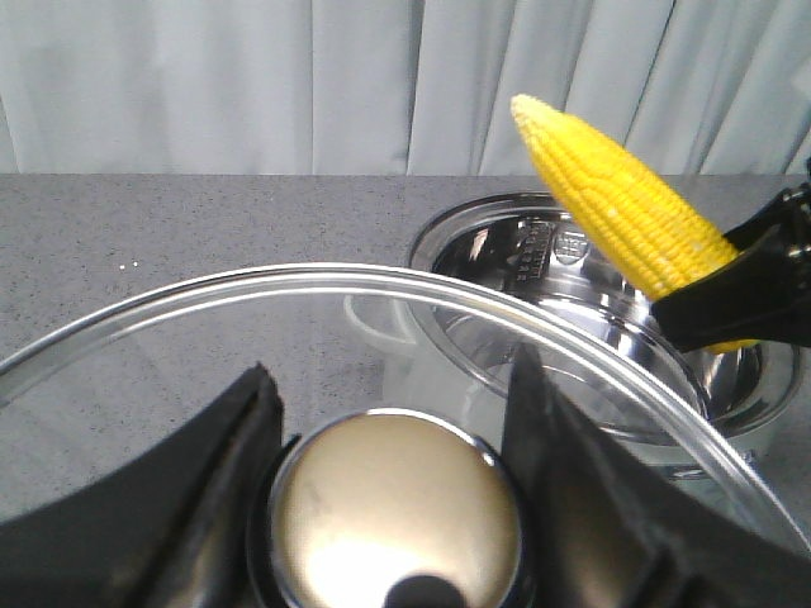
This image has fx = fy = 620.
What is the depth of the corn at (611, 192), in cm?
34.3
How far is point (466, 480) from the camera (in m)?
0.100
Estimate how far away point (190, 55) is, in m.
0.646
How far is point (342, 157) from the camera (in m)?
0.745
